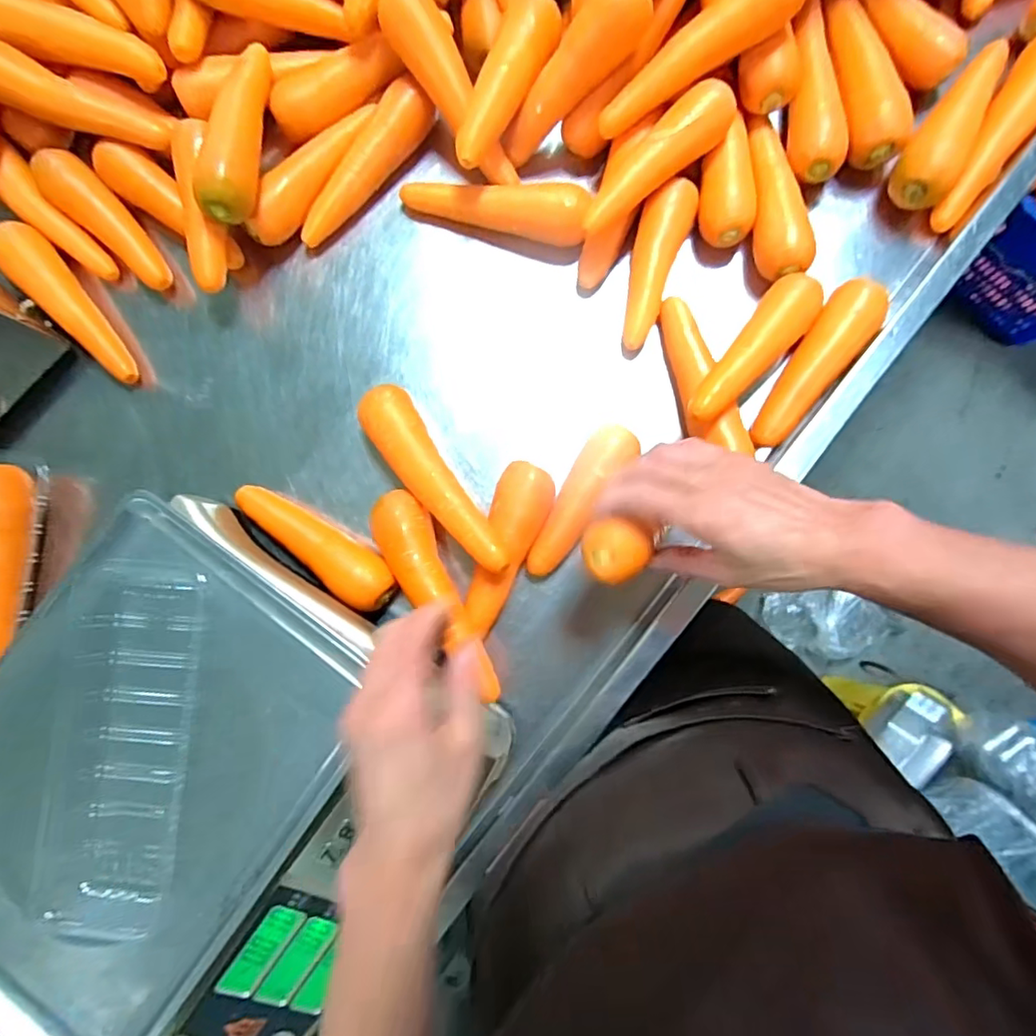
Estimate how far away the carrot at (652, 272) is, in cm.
49.2
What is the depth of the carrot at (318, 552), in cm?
49.4
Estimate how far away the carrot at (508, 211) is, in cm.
51.0
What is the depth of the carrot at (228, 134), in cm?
48.9
